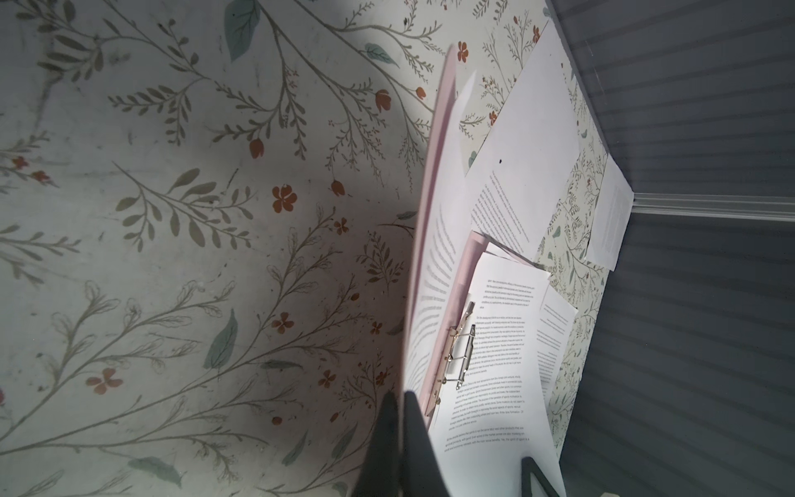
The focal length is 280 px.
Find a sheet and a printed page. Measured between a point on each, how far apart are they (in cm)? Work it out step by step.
Sheet: at (617, 195), depth ~ 66.1 cm
Printed page: at (490, 425), depth ~ 39.6 cm
Gap in the image plane ~ 52.5 cm
Depth gap = 66.1 - 39.6 = 26.5 cm
Distance = sqrt(gap in the image plane**2 + depth gap**2) = sqrt(52.5**2 + 26.5**2) = 58.8 cm
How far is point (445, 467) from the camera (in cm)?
34.5
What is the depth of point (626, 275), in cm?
75.6
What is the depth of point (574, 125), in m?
0.448
